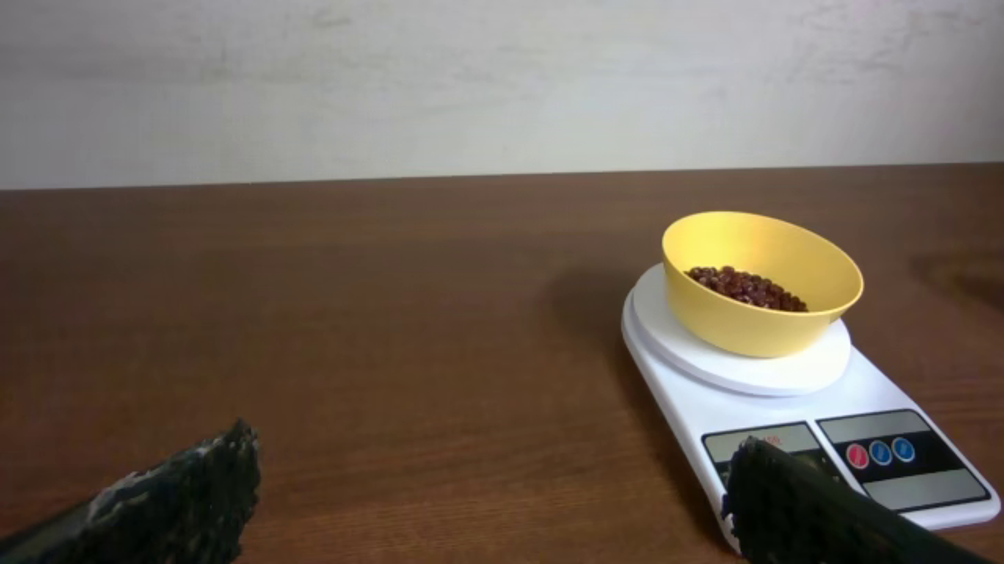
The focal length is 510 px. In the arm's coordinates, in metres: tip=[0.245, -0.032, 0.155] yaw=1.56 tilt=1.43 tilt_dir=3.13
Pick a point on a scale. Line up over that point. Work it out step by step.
Scale: pixel (810, 400)
Spot straight below the gripper: below the picture
Offset right in the picture ≈ 0.189 m
Offset up in the picture ≈ 0.154 m
Picture right, in the arm's axes = (cos(yaw), sin(yaw)) = (cos(1.56), sin(1.56)) = (0.011, 1.000)
Picture up, in the arm's axes = (-sin(yaw), cos(yaw)) = (-1.000, 0.011)
Move = offset right * picture right + offset up * picture up = 0.189 * (0.011, 1.000) + 0.154 * (-1.000, 0.011) = (-0.152, 0.191) m
Target = tip + move = (0.245, -0.032) + (-0.152, 0.191) = (0.093, 0.159) m
Length of the move = sqrt((-0.152)^2 + 0.191^2) = 0.244 m
Lined up before the move (within 0.02 m)? 0.244 >= 0.02, so no
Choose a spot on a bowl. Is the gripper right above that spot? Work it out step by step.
Bowl: pixel (747, 242)
Spot straight below the gripper: below the picture
Offset right in the picture ≈ 0.181 m
Offset up in the picture ≈ 0.266 m
Picture right, in the arm's axes = (cos(yaw), sin(yaw)) = (cos(1.56), sin(1.56)) = (0.011, 1.000)
Picture up, in the arm's axes = (-sin(yaw), cos(yaw)) = (-1.000, 0.011)
Move = offset right * picture right + offset up * picture up = 0.181 * (0.011, 1.000) + 0.266 * (-1.000, 0.011) = (-0.264, 0.184) m
Target = tip + move = (0.245, -0.032) + (-0.264, 0.184) = (-0.019, 0.152) m
Length of the move = sqrt((-0.264)^2 + 0.184^2) = 0.322 m
Lined up (within 0.02 m)? 0.322 >= 0.02, so no
